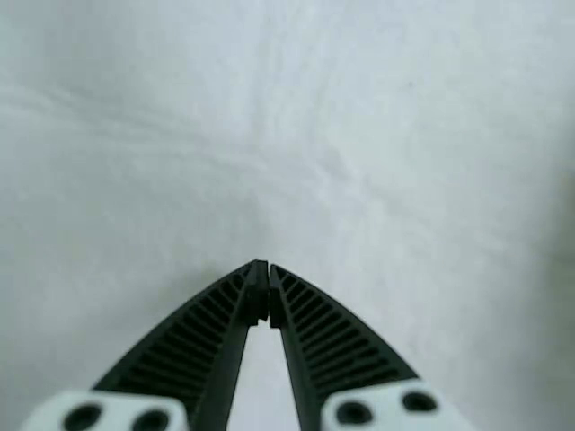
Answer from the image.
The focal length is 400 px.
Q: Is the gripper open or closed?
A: The gripper is closed.
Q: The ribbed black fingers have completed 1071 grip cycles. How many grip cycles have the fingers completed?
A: The fingers have completed 1071 grip cycles.
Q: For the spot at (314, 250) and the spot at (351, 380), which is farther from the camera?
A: The spot at (314, 250)
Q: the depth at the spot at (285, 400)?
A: 5.4 inches
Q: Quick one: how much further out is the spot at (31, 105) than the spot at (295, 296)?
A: 1.1 inches
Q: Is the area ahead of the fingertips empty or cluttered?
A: Empty
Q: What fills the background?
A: A pale, whitish surface
